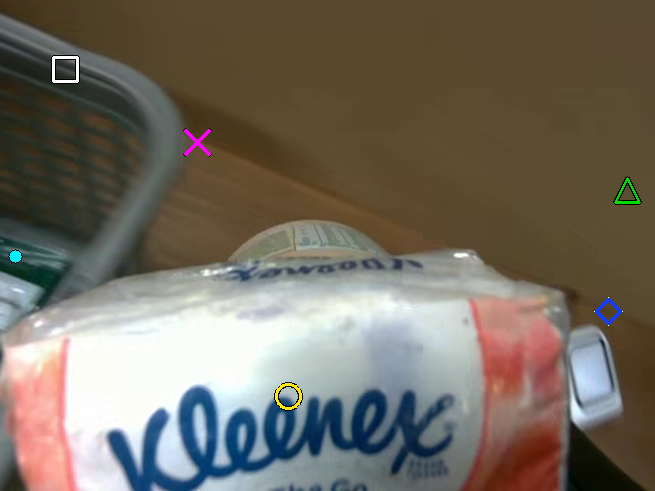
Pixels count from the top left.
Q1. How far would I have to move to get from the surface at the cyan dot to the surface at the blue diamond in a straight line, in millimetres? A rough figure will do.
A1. 817 mm

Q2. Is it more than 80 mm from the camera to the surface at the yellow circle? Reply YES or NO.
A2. NO

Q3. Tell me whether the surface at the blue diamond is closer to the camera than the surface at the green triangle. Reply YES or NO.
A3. NO

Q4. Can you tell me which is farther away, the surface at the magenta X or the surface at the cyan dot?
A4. the surface at the magenta X

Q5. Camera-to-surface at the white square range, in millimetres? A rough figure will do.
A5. 309 mm

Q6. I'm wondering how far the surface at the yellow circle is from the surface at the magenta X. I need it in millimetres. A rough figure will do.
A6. 653 mm

